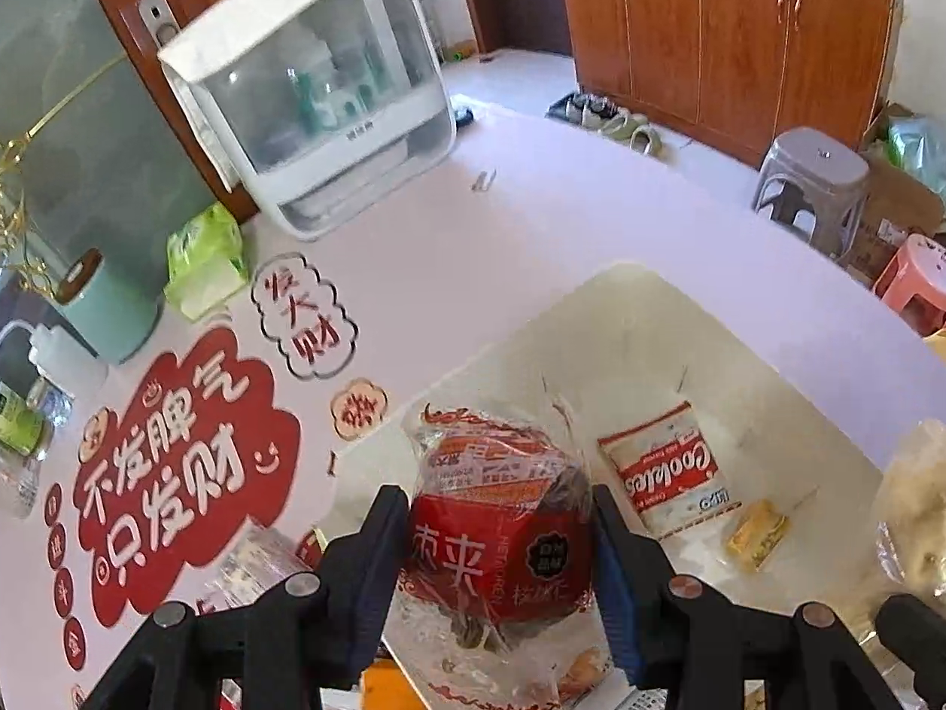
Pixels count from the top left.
Side to side, the width of the red snack pack at (500, 511) is about 4 cm.
From the lens, the red snack pack at (500, 511) is about 10 cm away.
